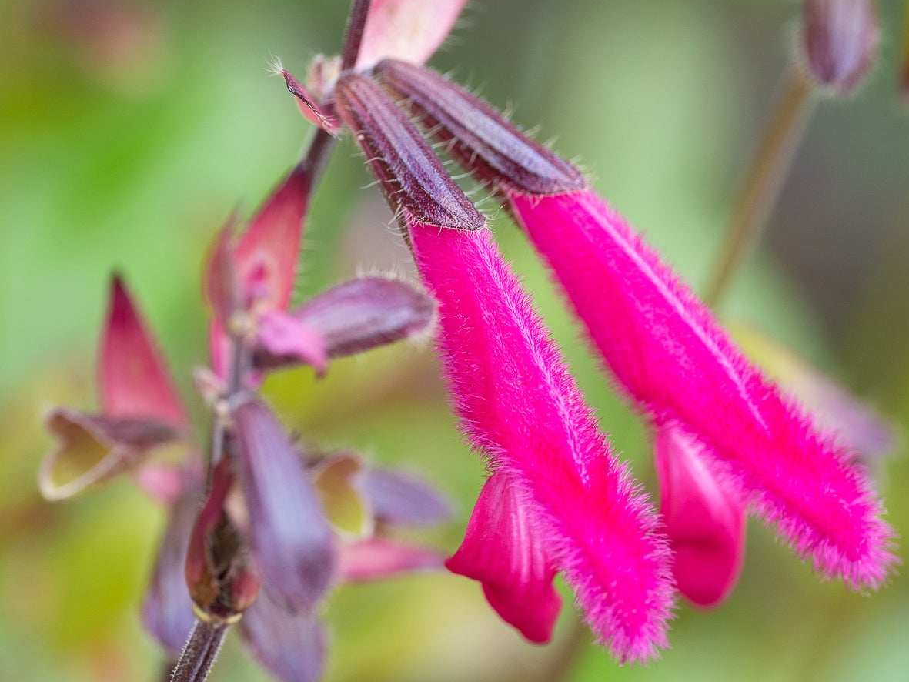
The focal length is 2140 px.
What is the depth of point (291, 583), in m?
0.130
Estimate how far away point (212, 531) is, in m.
0.144
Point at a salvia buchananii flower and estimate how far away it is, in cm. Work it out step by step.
Pixel: (519, 412)
Edge pixels: (359, 75), (625, 657)
Apparent size = √((625 − 359)² + (657 − 75)²) = 640 px
True size ≈ 4.5 cm
Distance = focal length × true size / apparent size = 2140 × 4.5 / 640 = 15.0 cm
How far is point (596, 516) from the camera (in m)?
0.146
